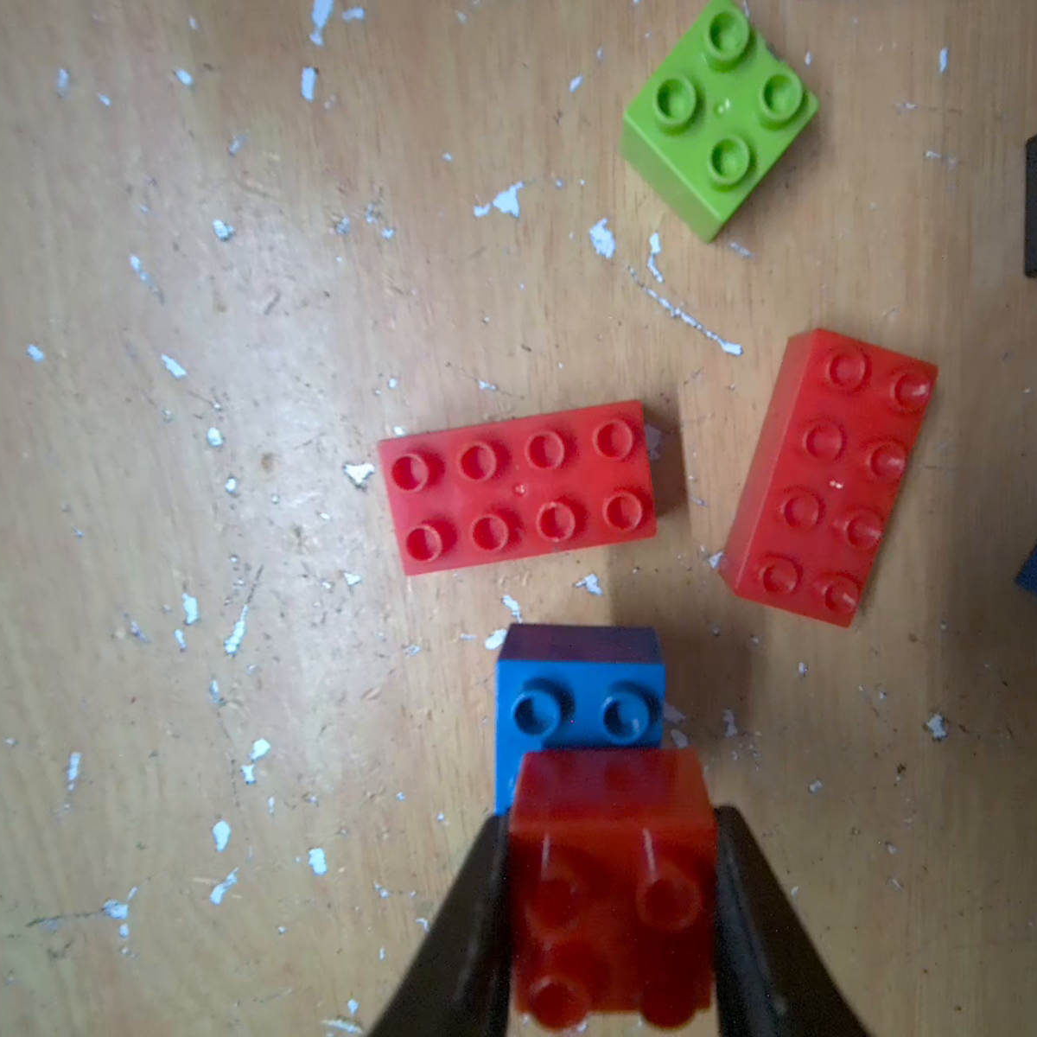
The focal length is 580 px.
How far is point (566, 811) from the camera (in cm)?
8.2
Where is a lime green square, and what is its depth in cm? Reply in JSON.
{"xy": [723, 105], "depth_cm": 12.6}
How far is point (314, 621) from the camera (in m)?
0.16
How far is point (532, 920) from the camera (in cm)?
7.6
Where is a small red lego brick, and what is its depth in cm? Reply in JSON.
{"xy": [850, 394], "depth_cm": 13.5}
